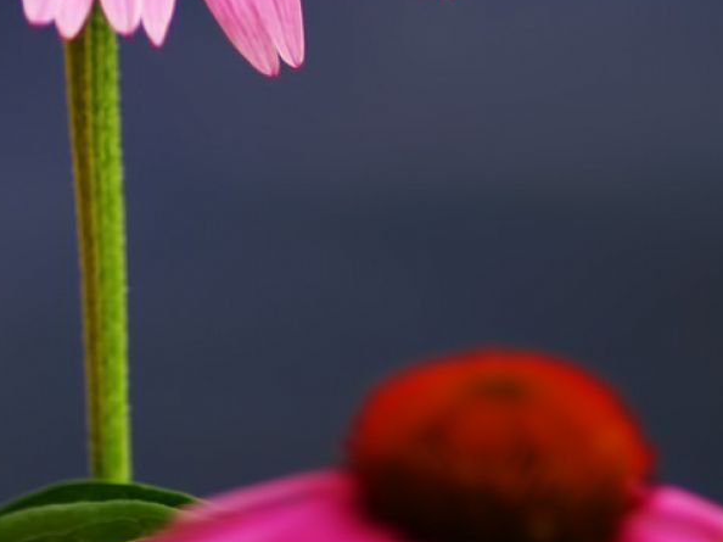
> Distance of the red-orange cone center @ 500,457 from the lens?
312 millimeters.
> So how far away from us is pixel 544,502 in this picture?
312 millimeters.
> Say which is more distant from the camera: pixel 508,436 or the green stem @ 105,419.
The green stem @ 105,419.
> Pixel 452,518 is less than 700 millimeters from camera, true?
Yes.
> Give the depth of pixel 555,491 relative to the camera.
312 millimeters.
